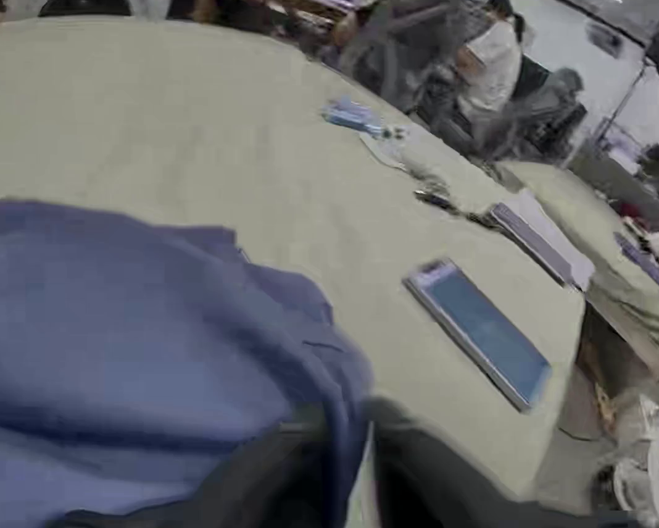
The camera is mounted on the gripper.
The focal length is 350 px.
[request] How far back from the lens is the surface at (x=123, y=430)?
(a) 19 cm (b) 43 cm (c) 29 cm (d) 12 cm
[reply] d
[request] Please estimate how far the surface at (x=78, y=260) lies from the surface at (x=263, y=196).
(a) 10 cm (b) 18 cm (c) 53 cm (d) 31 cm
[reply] b
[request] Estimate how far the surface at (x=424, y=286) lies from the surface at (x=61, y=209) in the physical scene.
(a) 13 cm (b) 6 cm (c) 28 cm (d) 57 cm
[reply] c
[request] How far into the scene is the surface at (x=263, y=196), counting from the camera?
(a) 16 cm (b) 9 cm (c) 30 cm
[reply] c
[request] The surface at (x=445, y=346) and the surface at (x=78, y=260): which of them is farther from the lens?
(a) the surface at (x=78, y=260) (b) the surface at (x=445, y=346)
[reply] b
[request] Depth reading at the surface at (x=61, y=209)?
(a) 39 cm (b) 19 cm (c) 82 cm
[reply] b
